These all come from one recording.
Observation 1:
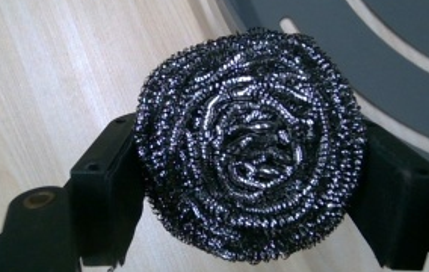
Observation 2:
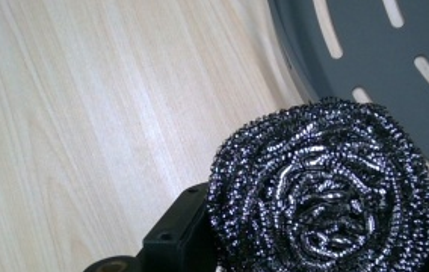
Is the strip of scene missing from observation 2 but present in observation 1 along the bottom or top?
Bottom.
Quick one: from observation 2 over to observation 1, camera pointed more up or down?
Down.
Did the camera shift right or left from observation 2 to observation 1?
Right.
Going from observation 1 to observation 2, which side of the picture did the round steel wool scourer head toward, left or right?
Right.
